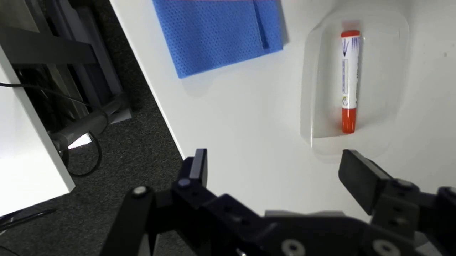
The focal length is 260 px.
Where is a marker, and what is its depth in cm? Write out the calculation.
Pixel: (350, 82)
Endpoints: (350, 30), (351, 133)
Size in the image = √((351 − 350)² + (133 − 30)²) = 103 px
Real size ≈ 13.4 cm
Distance = focal length × real size / size in the image = 260 × 13.4 / 103 = 33.8 cm
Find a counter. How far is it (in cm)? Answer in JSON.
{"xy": [242, 113], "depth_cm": 33.4}
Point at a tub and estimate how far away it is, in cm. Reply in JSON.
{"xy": [386, 82], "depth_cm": 35.9}
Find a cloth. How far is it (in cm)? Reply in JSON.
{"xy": [221, 35], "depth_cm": 29.6}
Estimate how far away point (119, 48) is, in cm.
112.2
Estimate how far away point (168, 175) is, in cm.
131.6
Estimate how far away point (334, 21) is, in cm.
32.4
